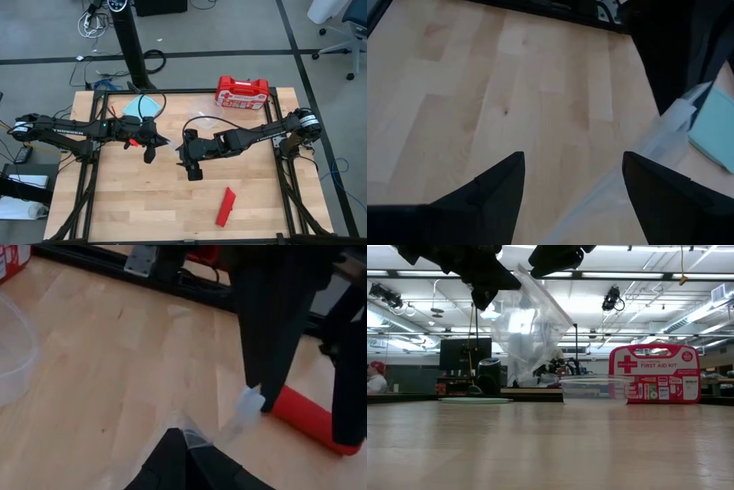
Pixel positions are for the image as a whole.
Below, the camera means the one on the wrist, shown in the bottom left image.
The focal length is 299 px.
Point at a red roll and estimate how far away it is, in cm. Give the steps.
Position in the image: (311, 421)
Endpoints: (310, 436), (326, 410)
Size in the image = √((326 - 310)² + (436 - 410)²) = 31 px
Real size ≈ 4.3 cm
Distance from the camera = focal length · real size / size in the image = 299 · 4.3 / 31 = 41.5 cm
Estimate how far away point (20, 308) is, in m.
0.46
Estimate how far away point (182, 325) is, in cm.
53.1
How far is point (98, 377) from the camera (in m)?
0.40
